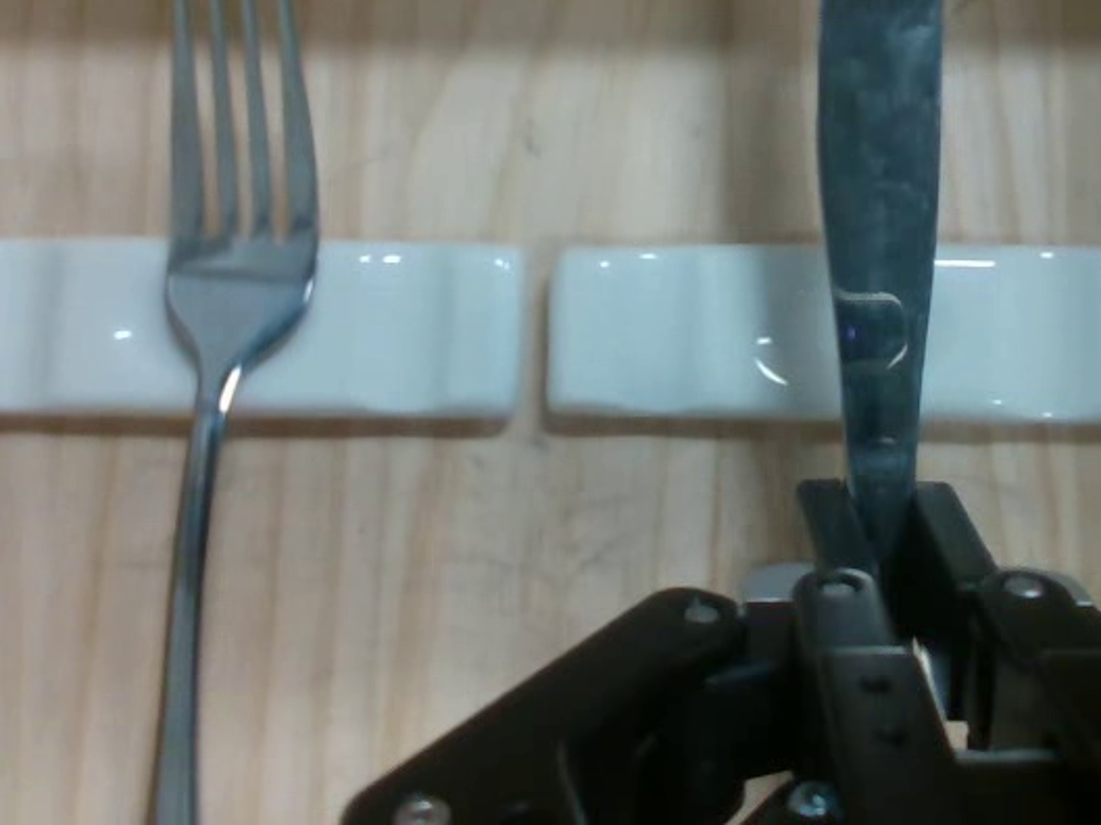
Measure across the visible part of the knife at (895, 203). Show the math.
Actual span ≈ 1.6 cm
Edges: (822, 202), (937, 205)
Apparent span = √((937 − 822)² + (205 − 202)²) = 115 px
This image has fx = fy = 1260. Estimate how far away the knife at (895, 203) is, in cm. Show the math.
Depth = focal length × actual span ÷ apparent span = 1260 × 1.6 ÷ 115 = 17.5 cm
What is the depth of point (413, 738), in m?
0.237
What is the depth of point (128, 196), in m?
0.260
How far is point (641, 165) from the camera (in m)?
0.259
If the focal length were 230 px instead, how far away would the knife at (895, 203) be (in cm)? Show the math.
Depth = focal length × actual span ÷ apparent span = 230 × 1.6 ÷ 115 = 3.2 cm
